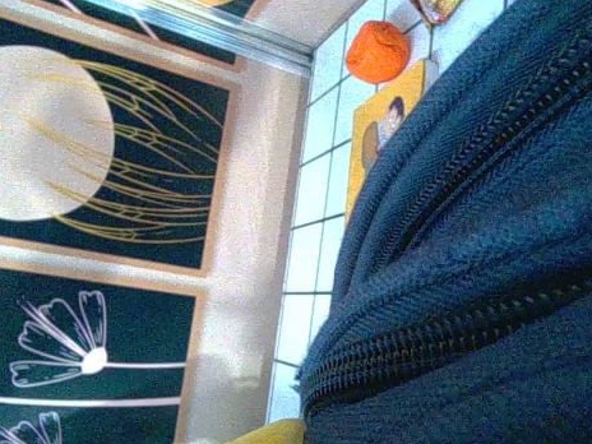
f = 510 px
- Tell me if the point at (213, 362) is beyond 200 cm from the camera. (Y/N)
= N
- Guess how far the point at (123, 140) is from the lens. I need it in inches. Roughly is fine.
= 31
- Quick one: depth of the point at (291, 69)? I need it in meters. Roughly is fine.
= 0.91
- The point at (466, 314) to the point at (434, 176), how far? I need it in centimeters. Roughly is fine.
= 4
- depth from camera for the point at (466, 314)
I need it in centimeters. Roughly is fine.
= 9
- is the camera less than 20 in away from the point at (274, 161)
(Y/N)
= N
